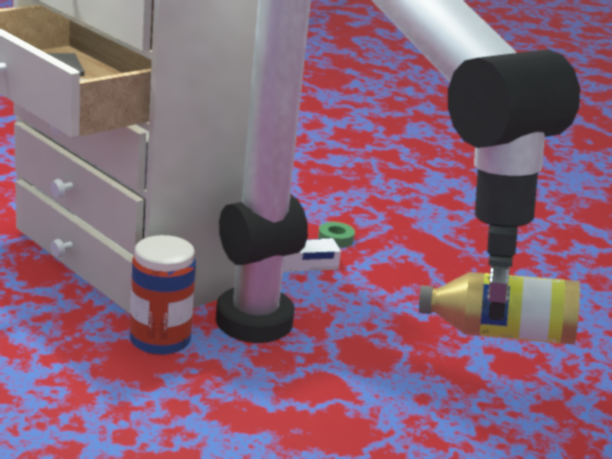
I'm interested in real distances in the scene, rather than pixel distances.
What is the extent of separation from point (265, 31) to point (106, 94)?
0.716 ft

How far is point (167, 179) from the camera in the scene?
146.6cm

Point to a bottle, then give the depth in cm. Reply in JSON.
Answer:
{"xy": [523, 308], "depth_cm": 109.4}

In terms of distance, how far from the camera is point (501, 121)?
3.306ft

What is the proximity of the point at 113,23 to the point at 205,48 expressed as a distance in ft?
0.407

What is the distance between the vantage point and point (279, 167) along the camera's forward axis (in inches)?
56.72

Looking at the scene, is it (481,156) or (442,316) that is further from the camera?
(442,316)

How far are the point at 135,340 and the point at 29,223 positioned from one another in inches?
13.84

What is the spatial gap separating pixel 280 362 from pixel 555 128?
602 mm

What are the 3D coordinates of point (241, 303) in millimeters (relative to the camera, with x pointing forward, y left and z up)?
(1541, 93, -107)

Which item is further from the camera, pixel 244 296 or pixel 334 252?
pixel 334 252

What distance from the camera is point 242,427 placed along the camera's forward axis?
1.358 meters

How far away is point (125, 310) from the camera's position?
1557 mm

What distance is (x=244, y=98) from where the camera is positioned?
150.6 centimetres

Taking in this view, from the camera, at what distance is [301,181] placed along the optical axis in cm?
207.2

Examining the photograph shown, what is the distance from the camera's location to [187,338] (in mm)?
1497

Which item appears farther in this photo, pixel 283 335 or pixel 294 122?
pixel 283 335

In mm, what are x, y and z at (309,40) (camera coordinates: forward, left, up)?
(2929, -9, 520)
